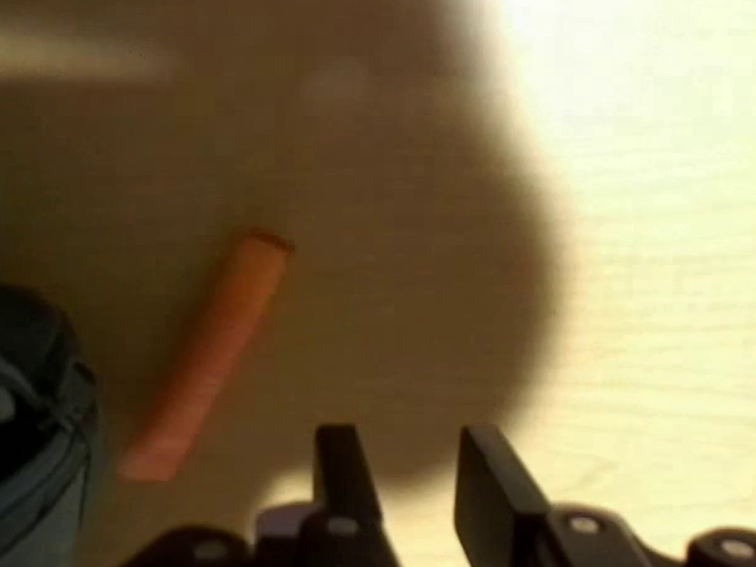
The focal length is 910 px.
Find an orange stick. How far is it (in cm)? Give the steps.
Pixel: (260, 258)
Edges: (143, 480), (272, 235)
Size in pixels = sqrt((272 - 143)^2 + (480 - 235)^2) = 277 px
True size ≈ 10.0 cm
Distance from the camera = focal length * true size / size in pixels = 910 * 10.0 / 277 = 32.9 cm
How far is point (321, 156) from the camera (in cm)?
30.1
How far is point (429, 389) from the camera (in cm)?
33.3
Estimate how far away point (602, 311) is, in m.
0.327
